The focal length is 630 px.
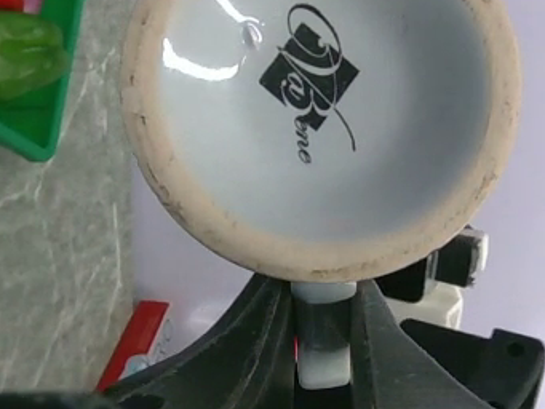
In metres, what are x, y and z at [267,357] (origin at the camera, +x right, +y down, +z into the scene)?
(-0.001, 0.023, 0.093)

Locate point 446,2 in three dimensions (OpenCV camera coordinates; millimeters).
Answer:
(29, -34, 102)

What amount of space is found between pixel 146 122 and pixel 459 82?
0.173 ft

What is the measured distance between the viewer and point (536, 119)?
28.46 inches

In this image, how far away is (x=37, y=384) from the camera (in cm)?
62.5

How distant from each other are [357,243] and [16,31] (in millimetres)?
440

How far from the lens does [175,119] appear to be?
0.11m

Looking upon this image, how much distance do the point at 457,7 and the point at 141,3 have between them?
0.172ft

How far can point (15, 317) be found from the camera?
1.952 feet

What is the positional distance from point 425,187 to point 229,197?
0.110 ft

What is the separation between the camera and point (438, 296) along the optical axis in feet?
0.93

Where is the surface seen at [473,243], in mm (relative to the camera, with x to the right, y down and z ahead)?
(95, 18, 286)

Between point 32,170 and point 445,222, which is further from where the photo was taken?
point 32,170

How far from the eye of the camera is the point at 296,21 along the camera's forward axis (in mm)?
109

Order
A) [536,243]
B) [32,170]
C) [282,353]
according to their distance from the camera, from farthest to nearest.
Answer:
[536,243], [32,170], [282,353]

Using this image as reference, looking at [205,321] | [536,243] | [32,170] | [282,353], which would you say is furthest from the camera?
[205,321]

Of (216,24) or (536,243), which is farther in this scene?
(536,243)

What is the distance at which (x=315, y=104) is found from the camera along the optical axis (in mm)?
111

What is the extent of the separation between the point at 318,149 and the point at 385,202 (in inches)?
0.60

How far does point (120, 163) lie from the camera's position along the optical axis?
2.535ft

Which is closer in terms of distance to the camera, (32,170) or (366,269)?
(366,269)

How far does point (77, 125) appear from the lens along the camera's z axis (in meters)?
0.69

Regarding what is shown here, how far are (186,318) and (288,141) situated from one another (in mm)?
753
